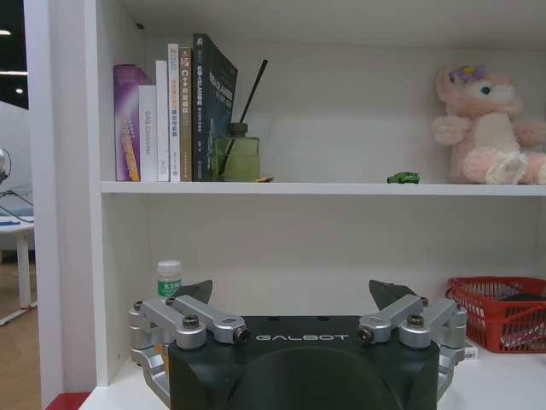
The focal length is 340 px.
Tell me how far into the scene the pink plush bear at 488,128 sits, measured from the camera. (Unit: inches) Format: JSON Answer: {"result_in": 27.4}
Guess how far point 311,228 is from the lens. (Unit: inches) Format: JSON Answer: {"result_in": 31.6}
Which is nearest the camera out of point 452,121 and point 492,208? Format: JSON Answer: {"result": "point 452,121"}
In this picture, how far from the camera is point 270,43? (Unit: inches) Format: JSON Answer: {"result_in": 30.0}
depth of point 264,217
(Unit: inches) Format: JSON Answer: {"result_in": 31.3}
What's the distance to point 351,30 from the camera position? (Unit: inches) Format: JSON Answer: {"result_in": 27.7}
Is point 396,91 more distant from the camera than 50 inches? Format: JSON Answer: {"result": false}
